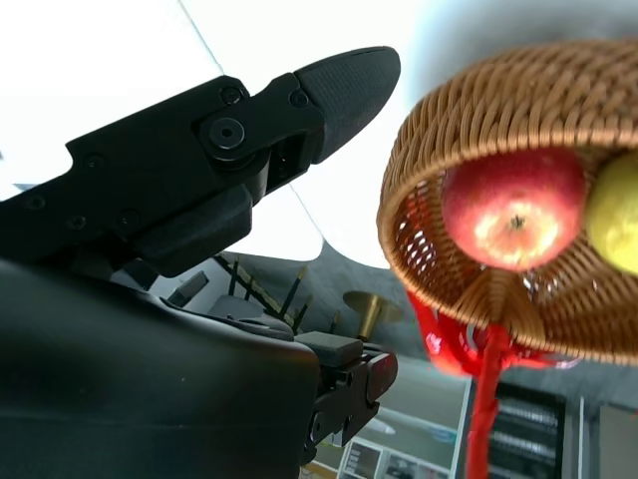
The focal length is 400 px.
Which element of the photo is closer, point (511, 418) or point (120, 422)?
point (120, 422)

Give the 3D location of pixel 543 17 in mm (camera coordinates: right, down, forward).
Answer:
(104, -105, 181)

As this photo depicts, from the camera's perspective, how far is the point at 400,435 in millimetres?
3125

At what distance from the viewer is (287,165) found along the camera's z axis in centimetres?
9.6

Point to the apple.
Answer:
[512,207]

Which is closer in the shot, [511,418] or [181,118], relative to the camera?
[181,118]

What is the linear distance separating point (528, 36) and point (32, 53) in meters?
0.382

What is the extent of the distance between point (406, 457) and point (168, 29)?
3.394 metres

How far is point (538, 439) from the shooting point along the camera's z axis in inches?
107.49

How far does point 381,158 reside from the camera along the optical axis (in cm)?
29.9

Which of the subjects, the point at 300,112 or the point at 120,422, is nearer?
the point at 120,422

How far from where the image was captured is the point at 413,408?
3.187 meters

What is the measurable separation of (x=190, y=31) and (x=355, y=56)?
21.2 cm

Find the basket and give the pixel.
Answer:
(439, 170)

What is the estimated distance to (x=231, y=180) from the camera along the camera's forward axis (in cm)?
7.8

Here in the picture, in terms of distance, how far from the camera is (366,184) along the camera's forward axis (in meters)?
0.333

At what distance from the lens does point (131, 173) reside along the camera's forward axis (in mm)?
69

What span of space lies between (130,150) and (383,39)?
0.189 meters

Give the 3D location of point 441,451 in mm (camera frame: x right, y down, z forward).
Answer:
(909, 1593, 2970)
